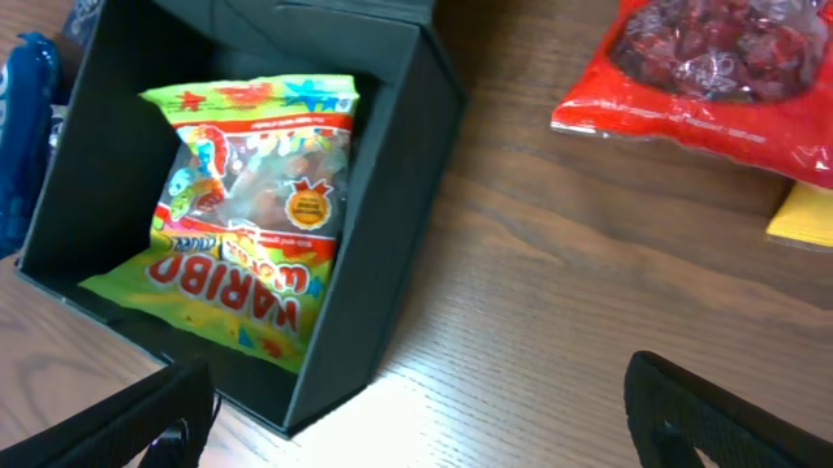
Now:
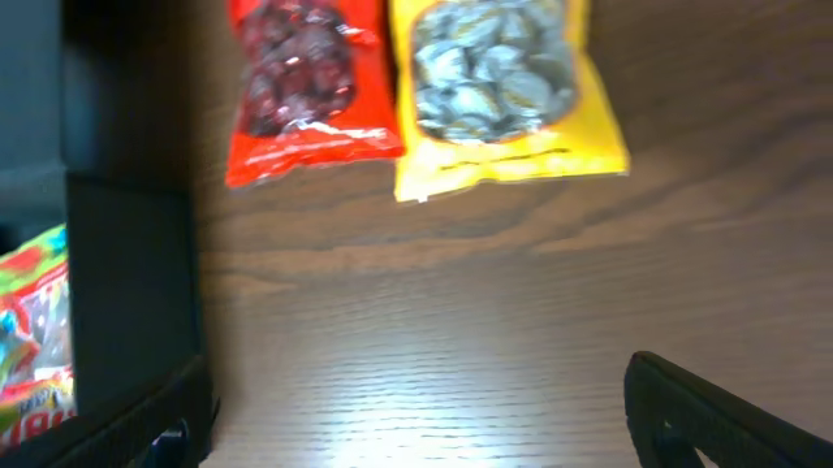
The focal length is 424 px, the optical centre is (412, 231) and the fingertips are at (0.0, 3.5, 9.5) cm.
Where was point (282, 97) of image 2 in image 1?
[684, 48]
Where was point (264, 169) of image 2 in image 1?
[613, 122]
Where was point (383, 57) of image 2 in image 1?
out of view
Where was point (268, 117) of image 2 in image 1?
[655, 62]
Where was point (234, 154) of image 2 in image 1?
[582, 86]
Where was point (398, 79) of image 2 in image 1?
out of view
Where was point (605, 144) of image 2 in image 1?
out of view
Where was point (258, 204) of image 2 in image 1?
[552, 152]
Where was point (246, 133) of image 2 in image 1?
[616, 67]
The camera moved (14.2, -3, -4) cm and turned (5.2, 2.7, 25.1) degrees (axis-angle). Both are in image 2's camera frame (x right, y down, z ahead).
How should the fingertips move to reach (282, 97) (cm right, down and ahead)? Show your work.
In image 1: (684, 48)
Lens distortion: small
Without the rotation = (684, 48) rotated by (-5.2, -2.7, -25.1) degrees = (559, 8)
Parallax in x = 559 - 282 = 277 px
Pixels from centre = 559 - 412 = 147 px
Depth = (focal length * move right - pixels from centre * move ahead) / parallax = (424 * 14.2 - 147 * (-4)) / 277 = (6020.8 - (-588)) / 277 = 6608.8 / 277 = 23.9 cm
Right of the camera = (x - centre x) * depth / focal length = (282 - 412) * 23.9 / 424 = -7.3 cm
Down from the camera = (y - centre y) * depth / focal length = (97 - 231) * 23.9 / 424 = -7.6 cm
Offset = (right, down, depth) - fingertips = (-7.3, -7.6, 23.9) - (0.0, 3.5, 9.5) = (-7.3, -11.1, 14.4) cm
Is that point where the fingertips would close? no
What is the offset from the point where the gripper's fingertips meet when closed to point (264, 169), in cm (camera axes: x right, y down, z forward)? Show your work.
In image 1: (613, 122)
Lens distortion: small
Without the rotation = (613, 122) rotated by (-5.2, -2.7, -25.1) degrees = (531, 96)
Parallax in x = 531 - 264 = 267 px
Pixels from centre = 531 - 412 = 119 px
Depth = (focal length * move right - pixels from centre * move ahead) / parallax = (424 * 14.2 - 119 * (-4)) / 267 = (6020.8 - (-476)) / 267 = 6496.8 / 267 = 24.3 cm
Right of the camera = (x - centre x) * depth / focal length = (264 - 412) * 24.3 / 424 = -8.5 cm
Down from the camera = (y - centre y) * depth / focal length = (169 - 231) * 24.3 / 424 = -3.6 cm
Offset = (right, down, depth) - fingertips = (-8.5, -3.6, 24.3) - (0.0, 3.5, 9.5) = (-8.5, -7.1, 14.8) cm
Is that point where the fingertips would close? no
